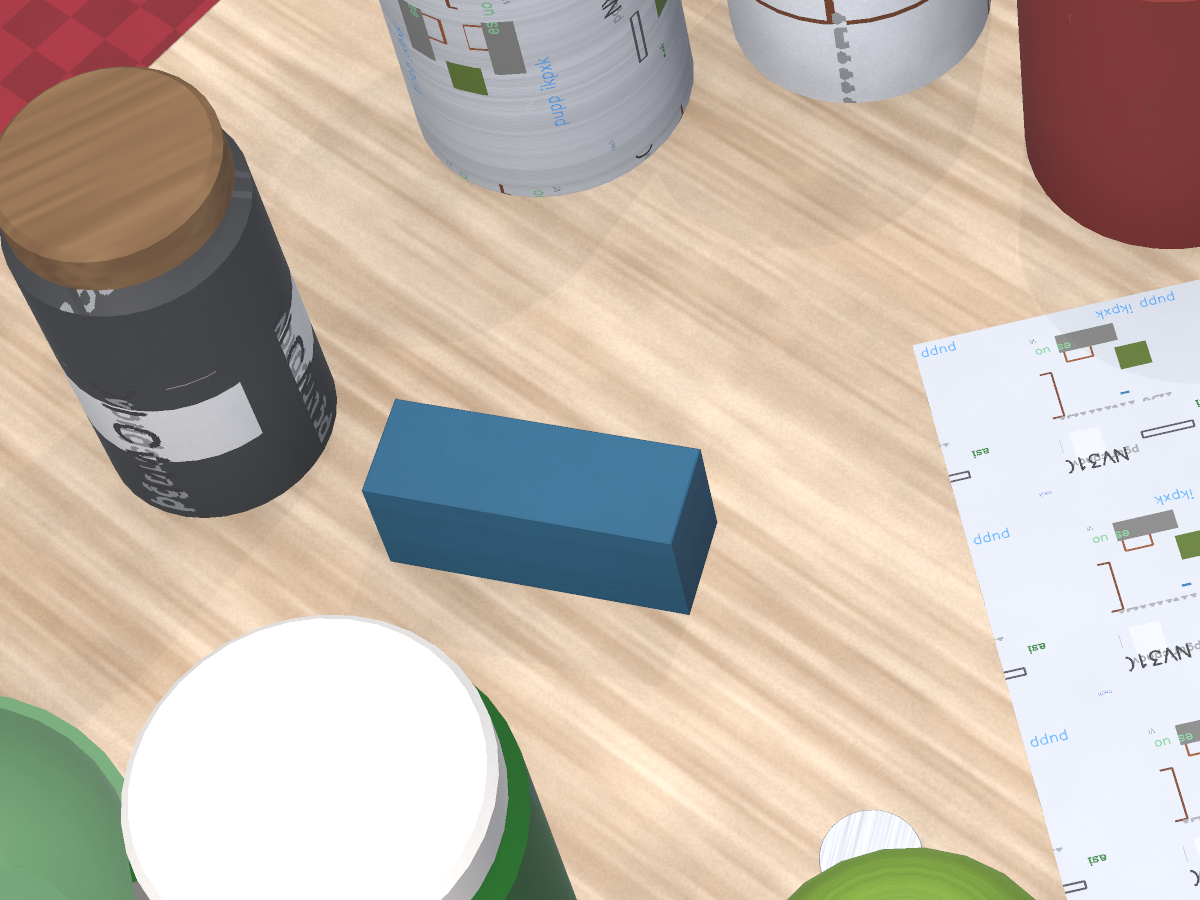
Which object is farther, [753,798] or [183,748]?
[753,798]

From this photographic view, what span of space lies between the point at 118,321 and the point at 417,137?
0.523 feet

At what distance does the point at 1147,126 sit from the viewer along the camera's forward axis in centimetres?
77.2

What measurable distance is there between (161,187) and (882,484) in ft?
0.636

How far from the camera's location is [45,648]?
0.800 meters

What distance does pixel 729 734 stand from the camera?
29.90 inches

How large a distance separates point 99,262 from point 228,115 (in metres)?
0.174

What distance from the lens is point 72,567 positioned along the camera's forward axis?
812mm

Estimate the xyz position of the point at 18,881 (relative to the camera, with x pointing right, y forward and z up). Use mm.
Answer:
(-138, 761, -103)

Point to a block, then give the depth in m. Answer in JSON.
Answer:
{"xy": [542, 505], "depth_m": 0.759}

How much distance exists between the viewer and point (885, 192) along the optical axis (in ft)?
2.742

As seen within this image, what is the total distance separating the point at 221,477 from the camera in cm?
79.1

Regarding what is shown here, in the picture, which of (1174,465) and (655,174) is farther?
(655,174)

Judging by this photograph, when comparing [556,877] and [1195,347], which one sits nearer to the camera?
[556,877]

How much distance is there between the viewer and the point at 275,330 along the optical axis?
2.515 feet

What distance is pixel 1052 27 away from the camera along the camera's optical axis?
30.02 inches

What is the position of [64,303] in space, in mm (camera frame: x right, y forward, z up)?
(-122, 732, 33)

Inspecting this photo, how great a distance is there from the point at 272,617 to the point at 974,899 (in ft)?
0.703
